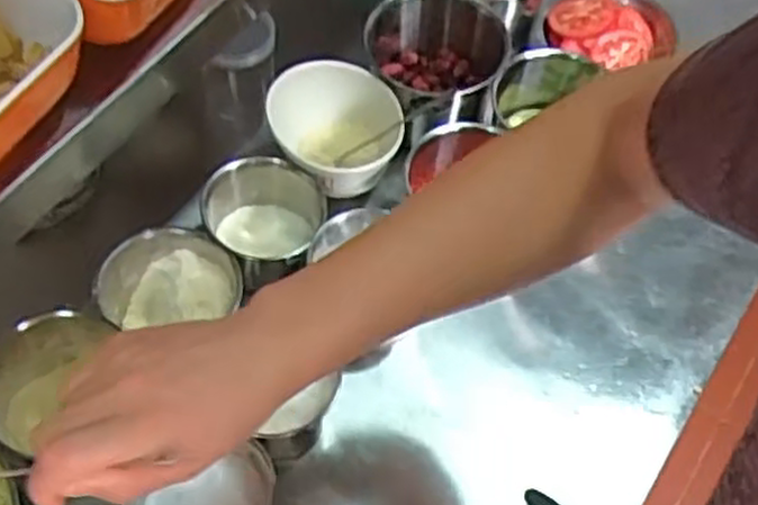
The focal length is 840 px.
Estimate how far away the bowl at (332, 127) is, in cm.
87.6
